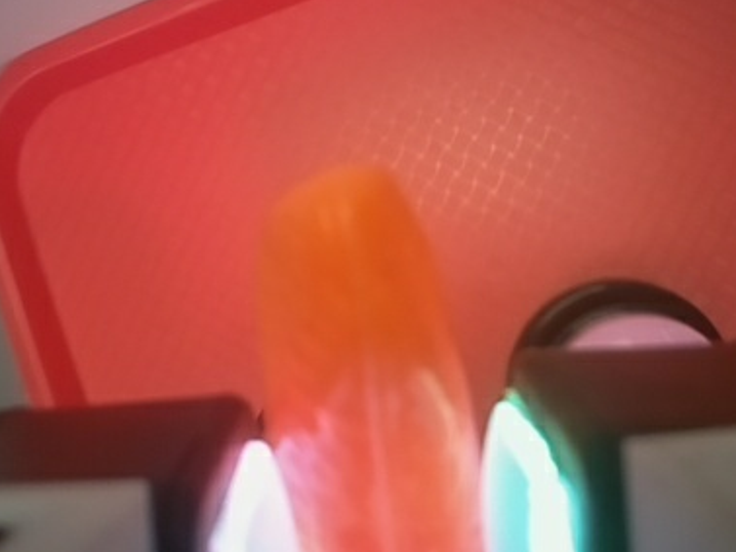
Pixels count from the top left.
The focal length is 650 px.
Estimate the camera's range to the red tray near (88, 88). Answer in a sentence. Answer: The red tray near (88, 88) lies at roughly 0.282 m from the camera.
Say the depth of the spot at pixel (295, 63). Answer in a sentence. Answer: The distance from the camera to the spot at pixel (295, 63) is 0.270 m.
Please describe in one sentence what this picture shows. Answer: A blurry, elongated orange object appears between two gripper fingers above a red textured tray, with a dark-rimmed round item that is pink inside partly visible to the right.
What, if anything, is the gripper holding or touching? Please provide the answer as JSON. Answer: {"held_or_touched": "elongated orange object"}
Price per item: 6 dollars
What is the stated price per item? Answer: 6 dollars
